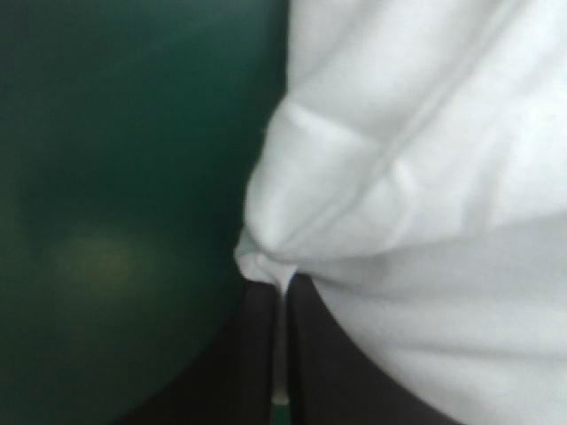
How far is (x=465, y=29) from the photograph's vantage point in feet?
0.32

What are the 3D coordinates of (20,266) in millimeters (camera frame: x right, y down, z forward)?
(-63, 18, 108)

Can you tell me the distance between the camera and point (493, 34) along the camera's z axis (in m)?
0.10

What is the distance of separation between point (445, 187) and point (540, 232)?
0.03m

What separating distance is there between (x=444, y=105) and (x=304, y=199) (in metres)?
0.04

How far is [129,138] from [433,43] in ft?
0.23

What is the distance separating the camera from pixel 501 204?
109 millimetres

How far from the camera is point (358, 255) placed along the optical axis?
114 mm

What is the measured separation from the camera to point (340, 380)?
0.07 metres

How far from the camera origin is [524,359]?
0.13 m

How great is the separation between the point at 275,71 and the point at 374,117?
2.5 centimetres

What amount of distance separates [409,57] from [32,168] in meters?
0.09

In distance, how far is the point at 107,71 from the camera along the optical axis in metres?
0.09

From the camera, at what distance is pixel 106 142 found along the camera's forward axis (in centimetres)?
9.9

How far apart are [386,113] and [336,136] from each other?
0.01m

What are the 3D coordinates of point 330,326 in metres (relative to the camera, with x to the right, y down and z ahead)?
(0.010, 0.027, 0.089)

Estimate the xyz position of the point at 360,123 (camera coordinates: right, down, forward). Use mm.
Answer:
(19, -16, 102)

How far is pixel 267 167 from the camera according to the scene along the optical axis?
0.10 meters
